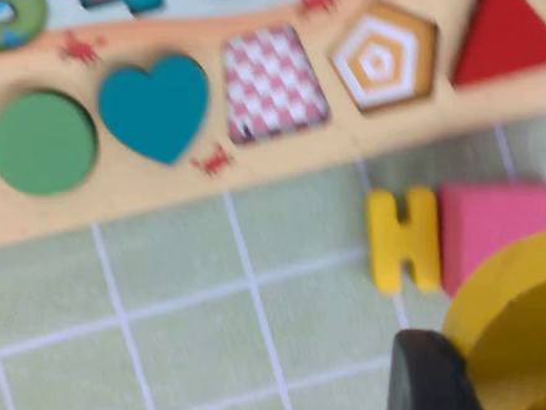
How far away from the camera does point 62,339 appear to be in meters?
0.267

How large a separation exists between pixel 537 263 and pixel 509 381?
0.017 m

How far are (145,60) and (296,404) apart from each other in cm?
13.1

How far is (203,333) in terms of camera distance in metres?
0.267

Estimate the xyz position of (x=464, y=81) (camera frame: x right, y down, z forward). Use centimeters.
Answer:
(6.3, -4.1, 25.4)

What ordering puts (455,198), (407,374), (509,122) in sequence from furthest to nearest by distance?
1. (509,122)
2. (455,198)
3. (407,374)

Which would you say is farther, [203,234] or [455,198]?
[203,234]

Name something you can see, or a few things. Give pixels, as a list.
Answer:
- pink block (502, 242)

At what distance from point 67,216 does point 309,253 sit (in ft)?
0.277

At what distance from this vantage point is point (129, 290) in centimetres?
26.5

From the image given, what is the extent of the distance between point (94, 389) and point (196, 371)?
3.7 cm

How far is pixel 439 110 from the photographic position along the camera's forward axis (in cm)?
25.7

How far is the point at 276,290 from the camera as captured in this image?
266mm

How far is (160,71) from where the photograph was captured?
24.7 centimetres

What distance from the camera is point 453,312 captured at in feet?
0.373

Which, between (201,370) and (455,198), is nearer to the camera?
(455,198)

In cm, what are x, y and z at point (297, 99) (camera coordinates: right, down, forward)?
(0.8, -3.6, 25.6)

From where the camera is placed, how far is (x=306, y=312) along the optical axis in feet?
0.876
